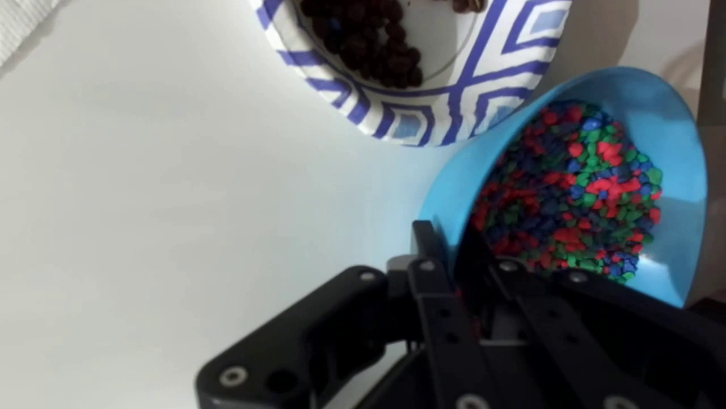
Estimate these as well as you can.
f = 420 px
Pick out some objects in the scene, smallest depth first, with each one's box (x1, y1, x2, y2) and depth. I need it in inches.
1. brown bead: [312, 17, 329, 39], 6.5 in
2. brown bead: [324, 35, 341, 55], 6.7 in
3. brown bead: [343, 34, 368, 58], 6.7 in
4. patterned paper plate: [250, 0, 572, 147], 7.2 in
5. brown bead: [385, 23, 406, 42], 7.2 in
6. brown bead: [387, 56, 411, 74], 7.2 in
7. brown bead: [394, 74, 408, 89], 7.5 in
8. brown bead: [408, 67, 423, 87], 7.6 in
9. colorful gravel: [470, 101, 662, 283], 8.5 in

